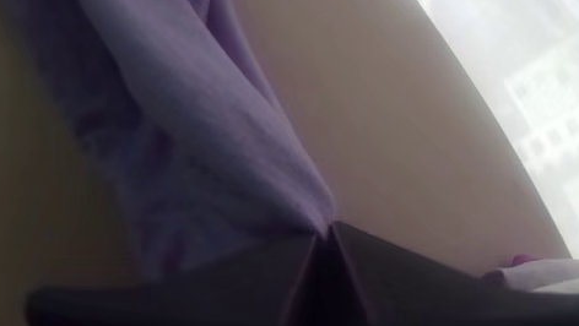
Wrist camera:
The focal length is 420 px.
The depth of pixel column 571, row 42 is 55.2 centimeters.
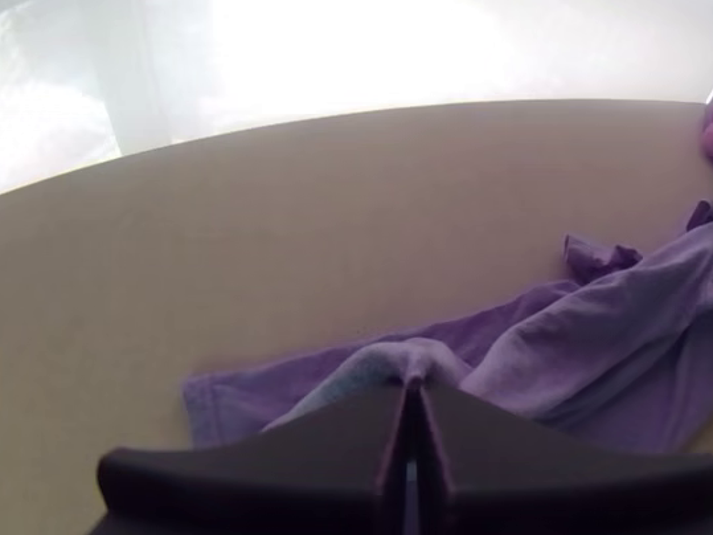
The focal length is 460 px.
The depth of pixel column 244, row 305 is 33.5 centimeters.
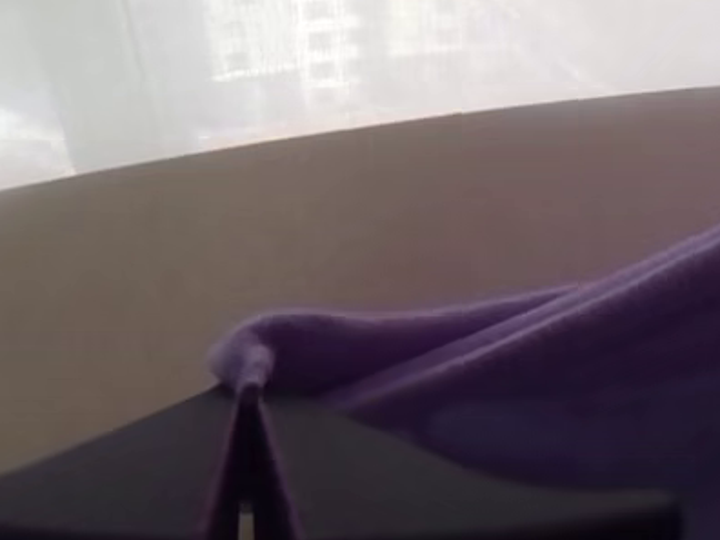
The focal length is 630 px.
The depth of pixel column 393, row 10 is 50.5 centimeters.
